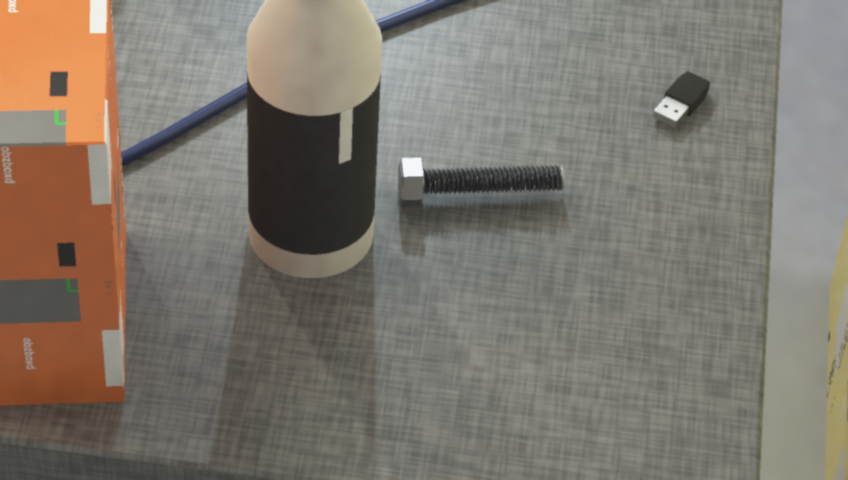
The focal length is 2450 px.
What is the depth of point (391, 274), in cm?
105.1
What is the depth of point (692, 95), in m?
1.123
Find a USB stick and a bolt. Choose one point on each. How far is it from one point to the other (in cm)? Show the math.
USB stick: at (682, 98), depth ~ 112.1 cm
Bolt: at (472, 180), depth ~ 107.4 cm
Offset in the image plane ~ 10.5 cm
Depth offset = 112.1 - 107.4 = 4.7 cm
Straight-line distance = sqrt(offset in the image plane**2 + depth offset**2) = sqrt(10.5**2 + 4.7**2) = 11.5 cm
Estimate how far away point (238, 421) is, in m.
0.993
